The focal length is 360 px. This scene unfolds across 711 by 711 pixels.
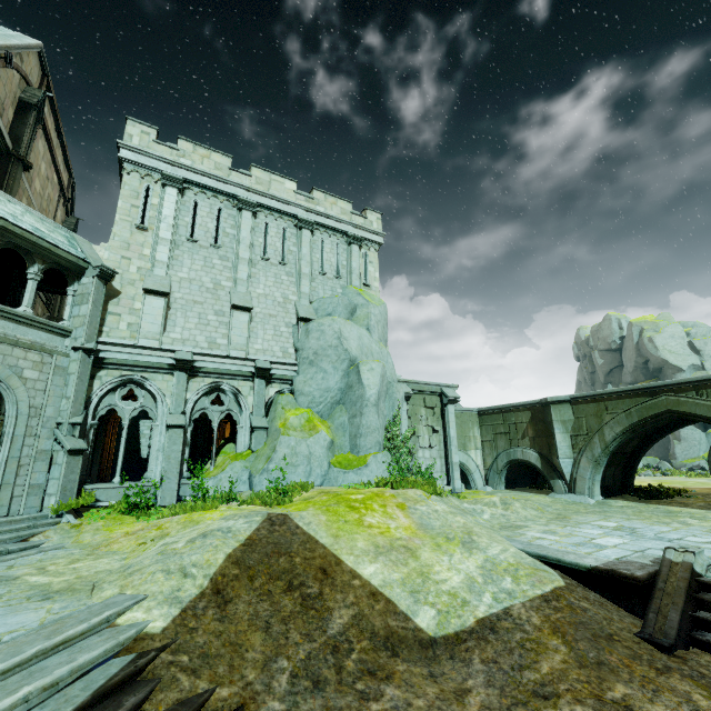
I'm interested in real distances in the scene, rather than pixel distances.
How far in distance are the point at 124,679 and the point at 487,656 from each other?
520 cm

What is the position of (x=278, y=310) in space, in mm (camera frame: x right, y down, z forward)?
(-3811, -2221, 17547)

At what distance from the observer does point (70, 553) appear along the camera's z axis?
8.97m

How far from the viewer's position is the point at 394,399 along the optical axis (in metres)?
16.8

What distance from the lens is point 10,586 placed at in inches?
265

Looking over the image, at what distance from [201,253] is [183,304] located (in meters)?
2.80

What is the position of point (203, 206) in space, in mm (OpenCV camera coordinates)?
(-7305, -7198, 17125)

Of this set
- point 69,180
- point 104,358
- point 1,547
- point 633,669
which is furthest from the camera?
point 69,180

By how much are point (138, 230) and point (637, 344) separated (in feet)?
174

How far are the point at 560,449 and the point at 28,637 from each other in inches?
763

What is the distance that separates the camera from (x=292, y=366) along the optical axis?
1667 cm

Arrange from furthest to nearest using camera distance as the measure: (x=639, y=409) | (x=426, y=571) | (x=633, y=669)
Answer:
(x=639, y=409) > (x=426, y=571) > (x=633, y=669)

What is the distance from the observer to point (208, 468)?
48.6 feet

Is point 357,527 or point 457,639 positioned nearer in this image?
point 457,639

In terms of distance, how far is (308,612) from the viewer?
634cm

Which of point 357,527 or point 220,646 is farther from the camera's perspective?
point 357,527

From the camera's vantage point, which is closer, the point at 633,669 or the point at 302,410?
the point at 633,669

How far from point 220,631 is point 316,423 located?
31.7 feet

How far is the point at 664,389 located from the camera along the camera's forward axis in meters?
14.6

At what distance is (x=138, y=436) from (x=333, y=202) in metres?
21.9

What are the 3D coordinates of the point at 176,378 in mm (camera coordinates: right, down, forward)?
(-7148, 907, 14164)

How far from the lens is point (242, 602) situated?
6.29 metres

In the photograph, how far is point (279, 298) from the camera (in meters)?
17.8
